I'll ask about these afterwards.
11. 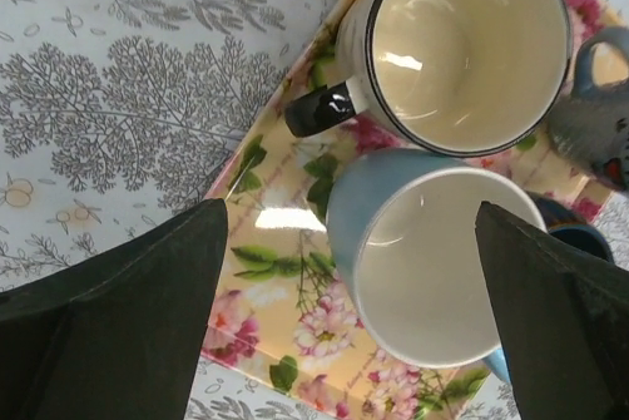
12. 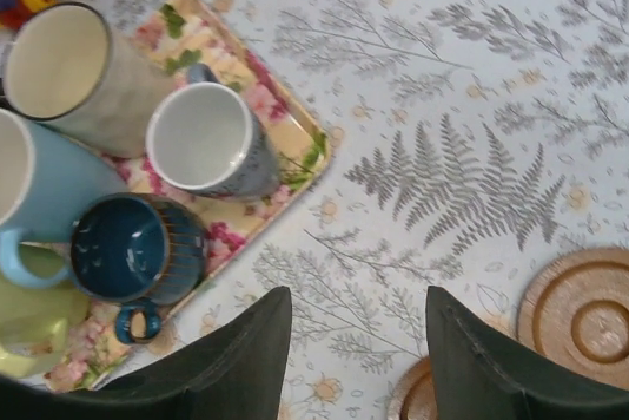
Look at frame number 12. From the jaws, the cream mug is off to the left as seen in the photo.
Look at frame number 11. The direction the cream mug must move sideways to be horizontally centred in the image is left.
